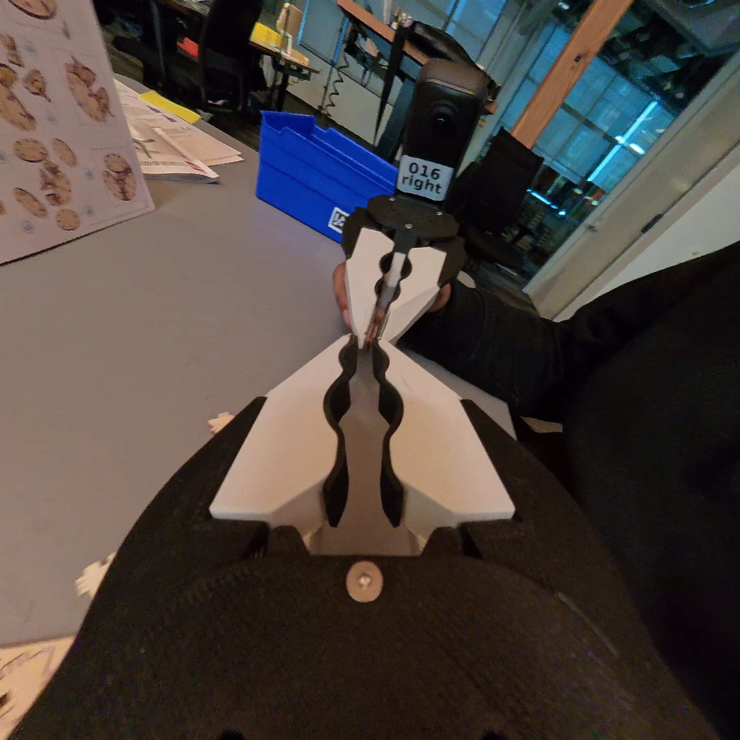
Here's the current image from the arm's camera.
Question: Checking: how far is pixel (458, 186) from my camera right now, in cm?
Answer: 237.6

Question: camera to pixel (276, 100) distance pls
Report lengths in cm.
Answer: 399.9

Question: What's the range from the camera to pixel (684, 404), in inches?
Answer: 10.0

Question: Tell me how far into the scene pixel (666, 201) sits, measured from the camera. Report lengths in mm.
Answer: 2592

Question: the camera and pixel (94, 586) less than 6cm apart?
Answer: No

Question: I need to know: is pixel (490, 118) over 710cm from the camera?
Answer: No

